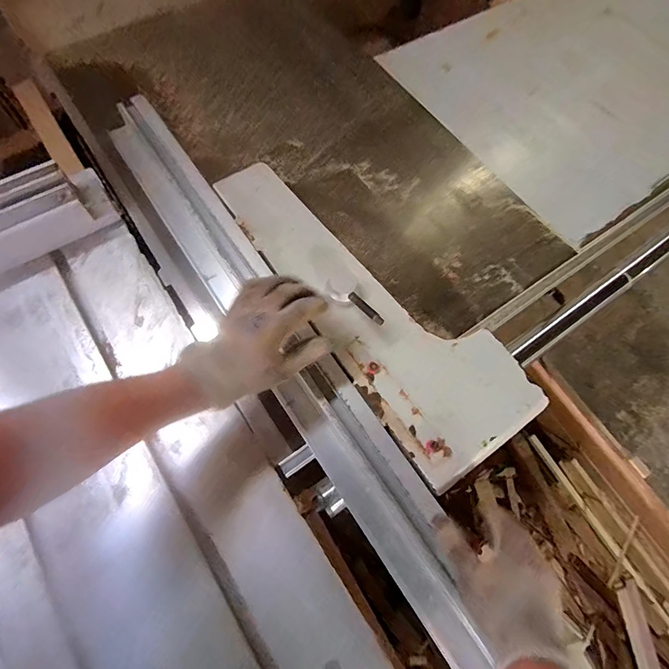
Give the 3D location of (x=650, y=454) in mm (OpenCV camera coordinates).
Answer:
(1145, 436, 1397)

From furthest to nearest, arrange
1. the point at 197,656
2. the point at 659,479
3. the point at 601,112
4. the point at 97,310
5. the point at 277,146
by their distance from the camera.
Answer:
the point at 659,479 → the point at 601,112 → the point at 277,146 → the point at 97,310 → the point at 197,656

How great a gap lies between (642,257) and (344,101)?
641 millimetres

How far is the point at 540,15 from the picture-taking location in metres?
0.86

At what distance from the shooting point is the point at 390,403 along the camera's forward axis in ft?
1.63

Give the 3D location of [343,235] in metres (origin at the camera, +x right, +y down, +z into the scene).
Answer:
(0.015, -0.166, 0.647)

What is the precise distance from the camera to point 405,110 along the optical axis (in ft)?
2.54

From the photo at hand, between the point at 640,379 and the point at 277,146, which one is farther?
the point at 640,379

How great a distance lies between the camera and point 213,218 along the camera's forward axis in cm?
59.4

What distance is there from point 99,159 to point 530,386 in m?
0.82

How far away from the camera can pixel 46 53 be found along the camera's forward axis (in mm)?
804

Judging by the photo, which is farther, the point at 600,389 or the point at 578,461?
the point at 600,389

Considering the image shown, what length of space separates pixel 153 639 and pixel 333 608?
20.6 centimetres

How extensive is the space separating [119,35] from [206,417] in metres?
0.87

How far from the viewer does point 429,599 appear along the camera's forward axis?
1.485 ft

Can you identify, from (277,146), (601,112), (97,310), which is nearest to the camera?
(97,310)

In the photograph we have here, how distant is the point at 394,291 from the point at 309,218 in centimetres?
18.0

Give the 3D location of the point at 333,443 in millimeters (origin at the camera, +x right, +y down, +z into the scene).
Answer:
(-1, 150, 529)

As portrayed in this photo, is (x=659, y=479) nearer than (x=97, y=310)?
No

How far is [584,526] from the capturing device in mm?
1051

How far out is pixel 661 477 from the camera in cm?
143.3

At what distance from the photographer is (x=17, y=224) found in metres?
0.55

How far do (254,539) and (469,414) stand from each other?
31.4cm
